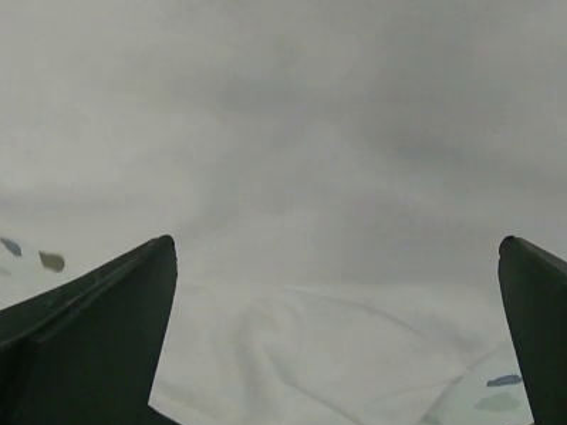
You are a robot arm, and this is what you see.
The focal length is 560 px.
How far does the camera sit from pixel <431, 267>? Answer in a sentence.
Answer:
Relative to the camera, pixel <431, 267> sits at a depth of 23.4 centimetres.
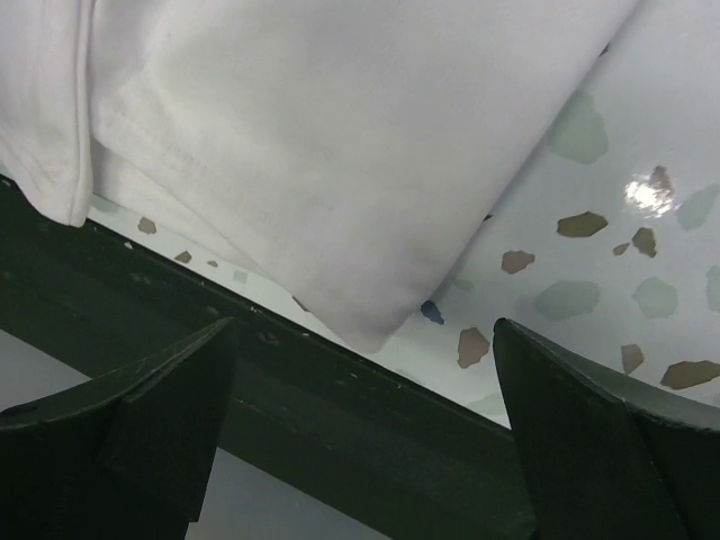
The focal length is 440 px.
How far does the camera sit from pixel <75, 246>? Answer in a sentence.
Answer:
Relative to the camera, pixel <75, 246> sits at a depth of 21.0 centimetres.
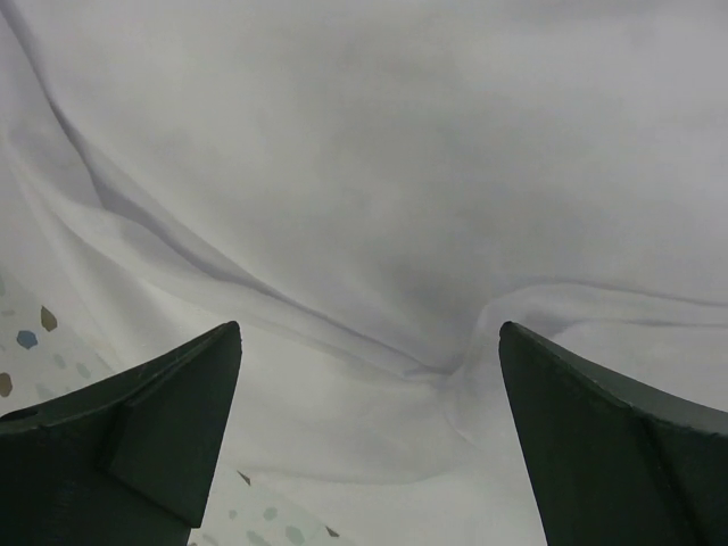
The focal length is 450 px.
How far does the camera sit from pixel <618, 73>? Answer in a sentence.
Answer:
Relative to the camera, pixel <618, 73> sits at a depth of 15.7 centimetres.
